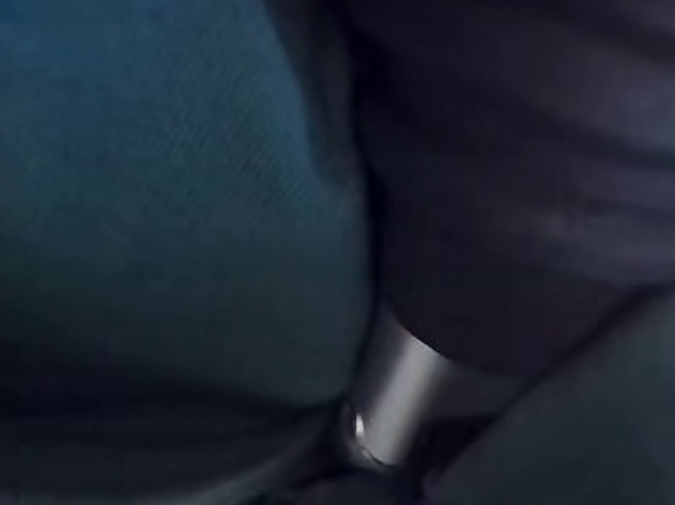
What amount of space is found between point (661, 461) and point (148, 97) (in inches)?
3.18

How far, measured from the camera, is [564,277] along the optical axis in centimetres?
6.5

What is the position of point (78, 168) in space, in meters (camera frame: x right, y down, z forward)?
(-0.031, -0.010, 0.059)

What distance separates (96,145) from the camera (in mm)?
60

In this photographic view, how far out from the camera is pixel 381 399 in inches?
3.16

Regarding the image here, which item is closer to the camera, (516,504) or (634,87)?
(634,87)

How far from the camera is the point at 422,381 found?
7.7 cm

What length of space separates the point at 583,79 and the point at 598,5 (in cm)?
1.0

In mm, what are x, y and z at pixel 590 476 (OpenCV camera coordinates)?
(34, 30, 69)

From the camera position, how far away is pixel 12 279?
0.066 m

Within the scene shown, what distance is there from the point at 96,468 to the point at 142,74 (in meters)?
0.049

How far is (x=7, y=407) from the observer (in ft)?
0.216

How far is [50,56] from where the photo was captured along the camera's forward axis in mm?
58

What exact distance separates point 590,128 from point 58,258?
6.7 centimetres

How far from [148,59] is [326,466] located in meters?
0.069

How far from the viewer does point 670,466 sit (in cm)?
6.5

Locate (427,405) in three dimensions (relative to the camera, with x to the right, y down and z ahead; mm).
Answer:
(14, 24, 78)

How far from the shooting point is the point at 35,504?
0.053 metres
